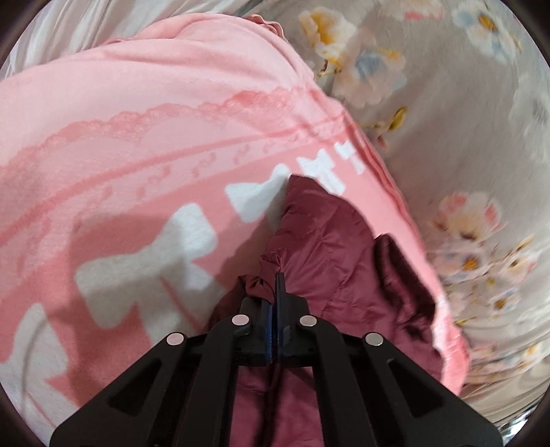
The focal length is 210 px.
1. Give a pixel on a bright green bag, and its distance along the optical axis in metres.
The camera can't see the bright green bag from here.
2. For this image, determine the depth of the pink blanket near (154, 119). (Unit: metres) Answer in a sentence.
The camera is 0.175 m from the pink blanket near (154, 119).
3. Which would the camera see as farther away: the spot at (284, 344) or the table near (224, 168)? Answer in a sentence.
I don't see the table anywhere in the frame.
